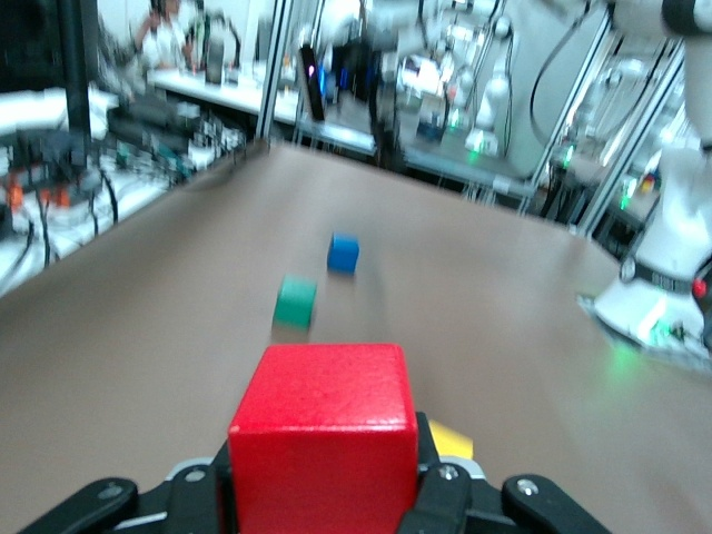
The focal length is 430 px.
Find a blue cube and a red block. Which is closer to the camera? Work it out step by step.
Blue cube: pixel (342, 260), depth ≈ 76.2 cm
Red block: pixel (323, 439), depth ≈ 10.9 cm
Compare the depths: 10.9 < 76.2
Closer: red block
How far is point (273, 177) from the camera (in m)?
1.15
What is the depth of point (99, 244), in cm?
64.8
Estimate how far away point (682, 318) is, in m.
0.84
